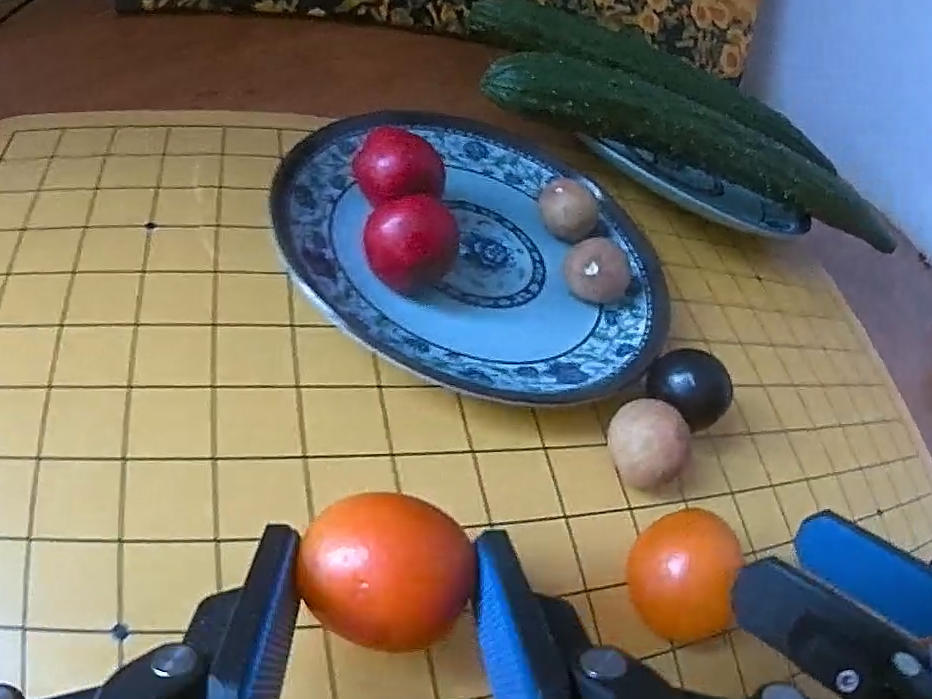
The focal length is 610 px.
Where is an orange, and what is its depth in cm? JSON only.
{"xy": [386, 568], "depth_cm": 10.4}
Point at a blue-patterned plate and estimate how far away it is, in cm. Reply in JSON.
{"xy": [503, 329], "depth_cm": 19.7}
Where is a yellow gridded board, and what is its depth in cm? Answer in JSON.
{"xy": [97, 387], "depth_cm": 15.7}
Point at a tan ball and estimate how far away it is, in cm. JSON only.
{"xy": [647, 437], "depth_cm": 16.2}
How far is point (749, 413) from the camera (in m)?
0.209
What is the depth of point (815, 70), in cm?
41.4
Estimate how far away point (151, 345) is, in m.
0.169
